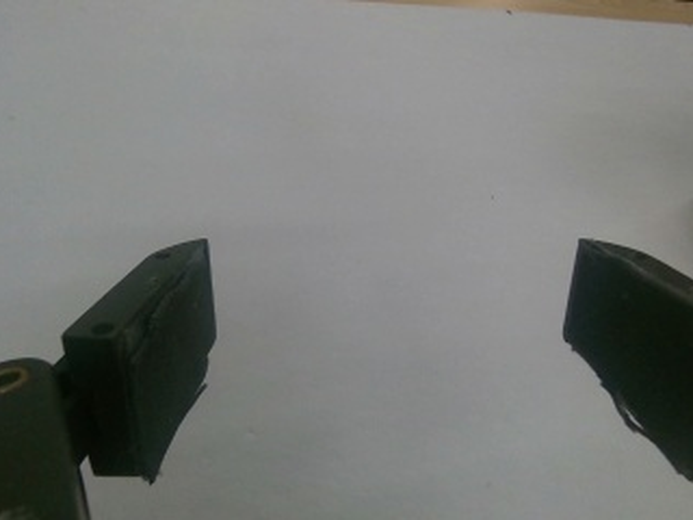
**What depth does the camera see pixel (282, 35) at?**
Approximately 27.8 centimeters.

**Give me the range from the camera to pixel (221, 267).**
About 16.8 centimeters from the camera.

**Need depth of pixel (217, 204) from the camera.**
I'd estimate 18.6 centimeters.

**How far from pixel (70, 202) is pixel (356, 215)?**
Around 11.0 centimeters.

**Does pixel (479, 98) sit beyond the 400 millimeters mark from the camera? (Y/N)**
N

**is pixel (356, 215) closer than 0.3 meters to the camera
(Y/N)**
Y

